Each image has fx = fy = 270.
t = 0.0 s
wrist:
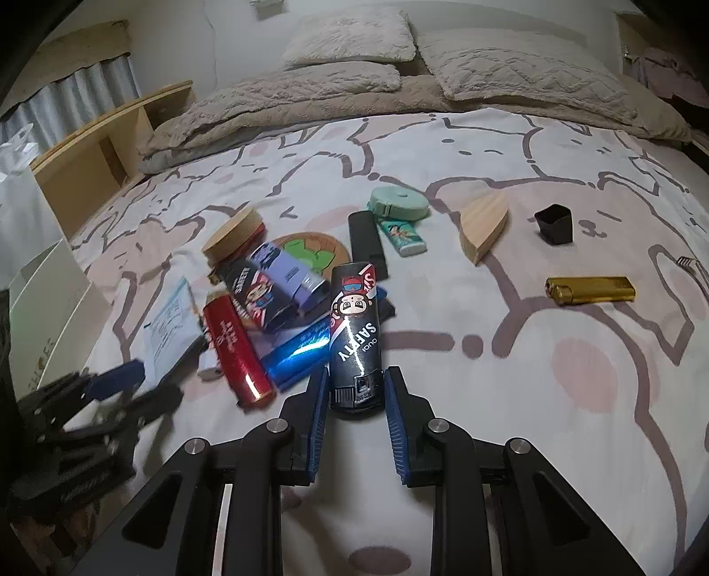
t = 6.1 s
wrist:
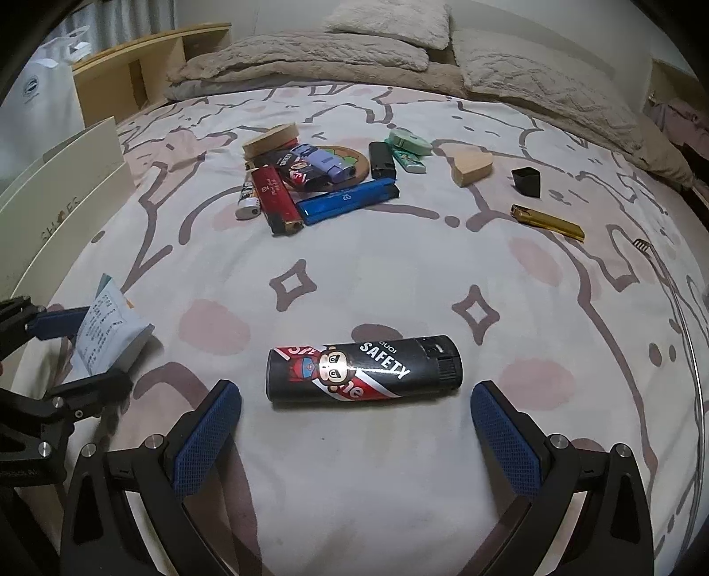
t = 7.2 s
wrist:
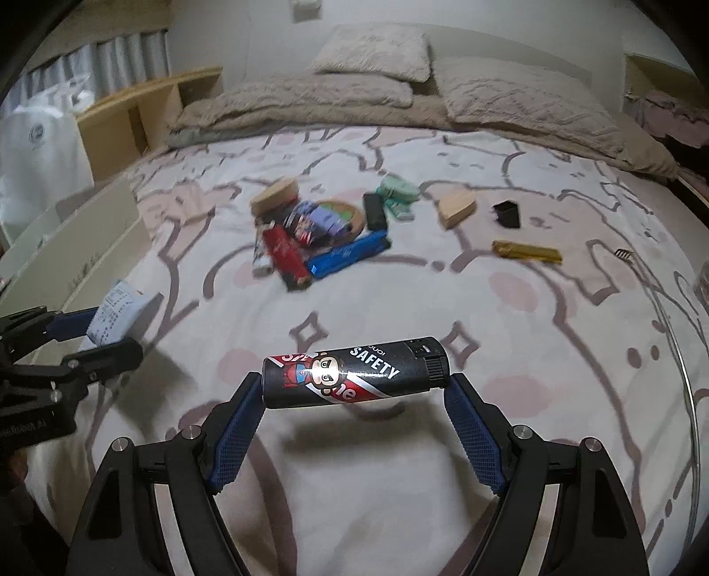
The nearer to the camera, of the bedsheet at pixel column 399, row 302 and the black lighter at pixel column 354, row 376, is the black lighter.
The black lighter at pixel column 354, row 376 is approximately 0.024 m in width.
